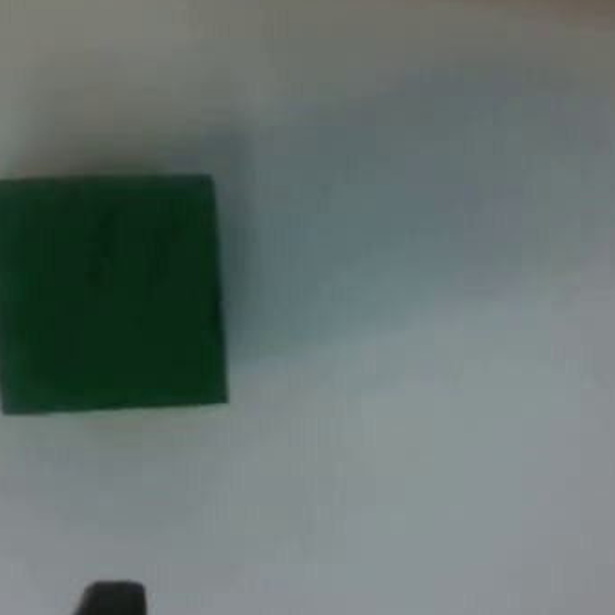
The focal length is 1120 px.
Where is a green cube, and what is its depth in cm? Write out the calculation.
Position in the image: (104, 265)
Endpoints: (99, 177), (112, 409)
Size in the image = sqrt((112 - 99)**2 + (409 - 177)**2) = 232 px
Physical size ~ 4.9 cm
Distance = focal length * physical size / size in the image = 1120 * 4.9 / 232 = 23.7 cm
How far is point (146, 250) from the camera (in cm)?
23.5
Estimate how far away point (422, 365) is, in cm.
29.3
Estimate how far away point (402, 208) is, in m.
0.29
